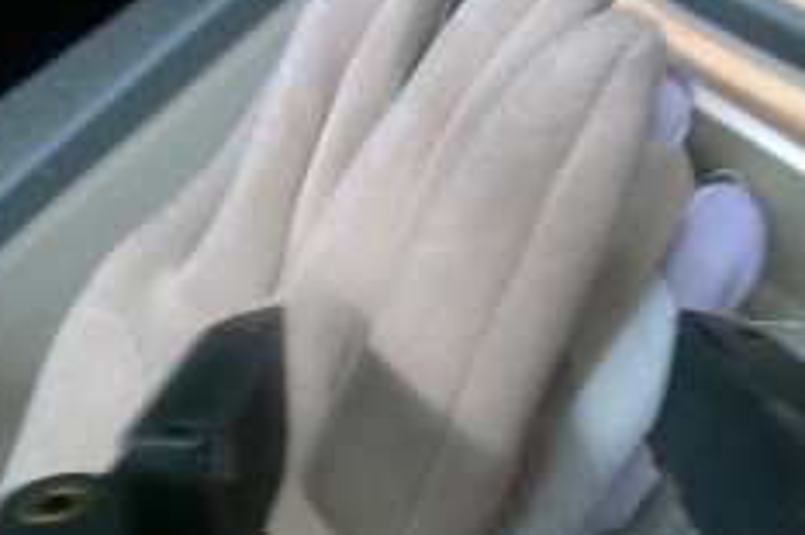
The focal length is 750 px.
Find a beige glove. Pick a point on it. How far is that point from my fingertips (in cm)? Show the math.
Where the fingertips would meet: pixel (462, 377), depth ≈ 11.2 cm
Beige glove: pixel (412, 205), depth ≈ 11.8 cm
Ahead = object depth - fingertip depth = 11.8 - 11.2 = 0.6 cm
Right of the fingertips ≈ -0.7 cm
Down from the fingertips ≈ -2.7 cm
Straight-line distance = sqrt(ahead^2 + right^2 + down^2) = sqrt(0.6^2 + (-0.7)^2 + (-2.7)^2) = 2.9 cm
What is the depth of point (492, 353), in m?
0.10
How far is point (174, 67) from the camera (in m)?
0.19
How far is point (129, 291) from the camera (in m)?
0.13
